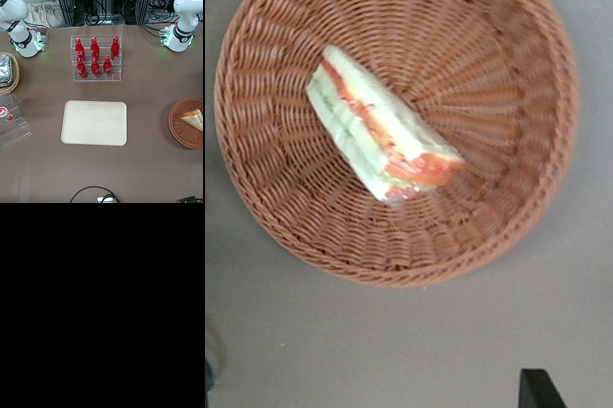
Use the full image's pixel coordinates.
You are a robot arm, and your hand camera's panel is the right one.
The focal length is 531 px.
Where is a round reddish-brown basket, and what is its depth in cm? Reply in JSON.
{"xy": [484, 77], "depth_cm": 45.1}
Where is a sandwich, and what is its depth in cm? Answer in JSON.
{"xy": [380, 125], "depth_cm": 37.9}
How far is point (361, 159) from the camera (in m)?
0.381
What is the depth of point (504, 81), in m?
0.452
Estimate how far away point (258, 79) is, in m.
0.453
